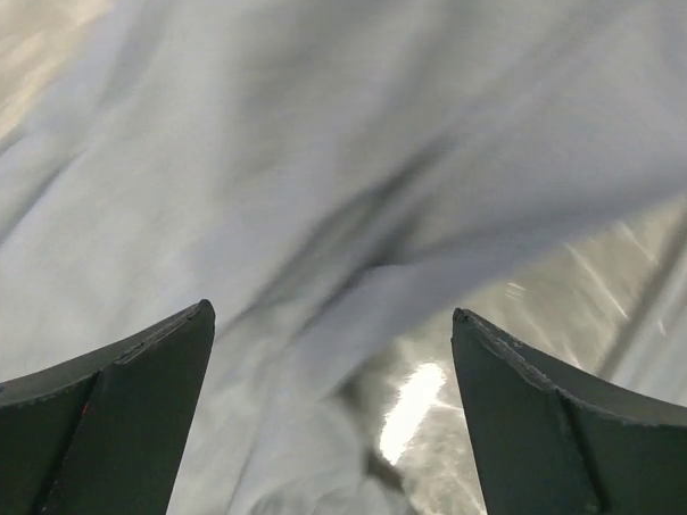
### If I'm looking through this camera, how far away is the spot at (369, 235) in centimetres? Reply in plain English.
The depth is 29.8 cm.

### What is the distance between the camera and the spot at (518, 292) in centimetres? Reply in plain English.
I'd estimate 29.2 cm.

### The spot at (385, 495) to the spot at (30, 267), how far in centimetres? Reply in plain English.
I'd say 28.5 cm.

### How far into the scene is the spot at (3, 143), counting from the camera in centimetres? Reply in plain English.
It's about 31.0 cm away.

